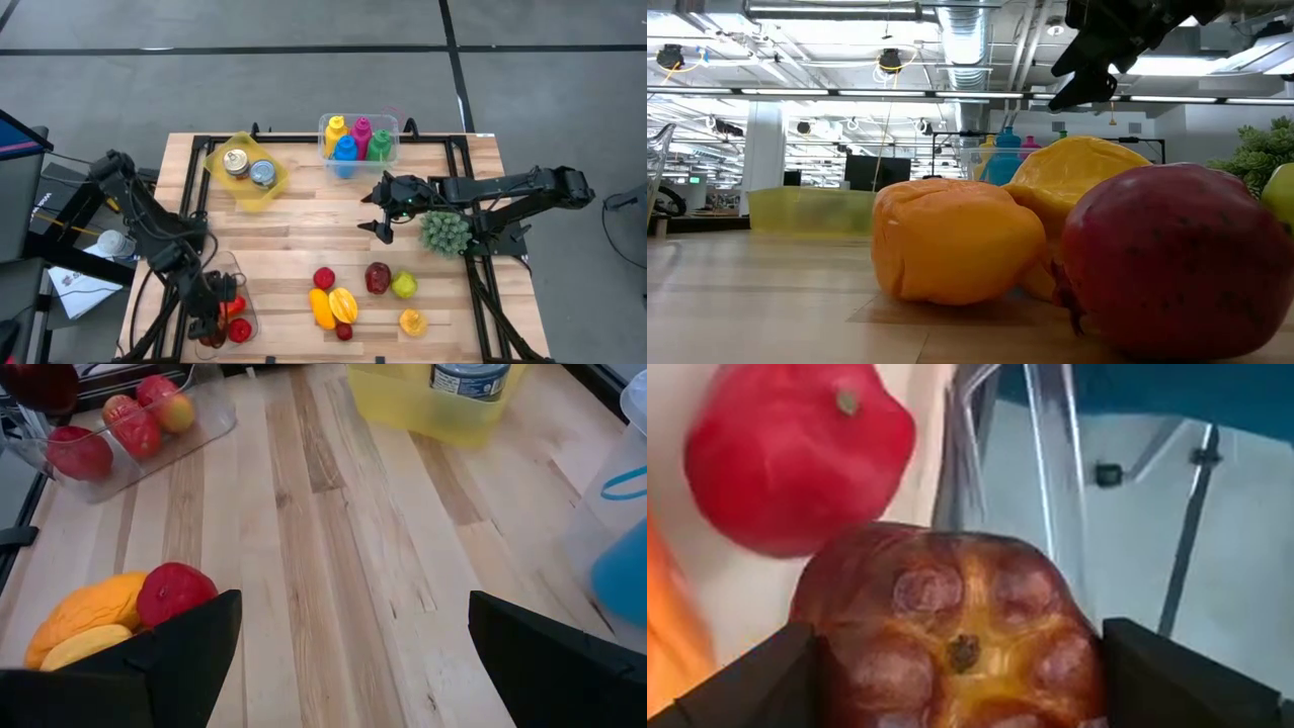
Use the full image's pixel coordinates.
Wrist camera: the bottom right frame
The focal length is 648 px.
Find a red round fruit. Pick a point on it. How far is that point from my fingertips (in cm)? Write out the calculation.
Where the fingertips would meet: pixel (963, 650), depth ~ 11.0 cm
Red round fruit: pixel (797, 440), depth ~ 16.9 cm
Forward = object depth - fingertip depth = 16.9 - 11.0 = 5.9 cm
Right of the fingertips ~ -3.8 cm
Down from the fingertips ~ -4.4 cm
Straight-line distance = sqrt(forward**2 + right**2 + down**2) = sqrt(5.9**2 + (-3.8)**2 + (-4.4)**2) = 8.3 cm
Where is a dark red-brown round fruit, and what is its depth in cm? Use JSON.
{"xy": [950, 692], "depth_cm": 9.4}
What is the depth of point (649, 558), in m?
0.16
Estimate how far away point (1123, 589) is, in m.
1.71
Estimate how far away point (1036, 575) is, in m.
0.10
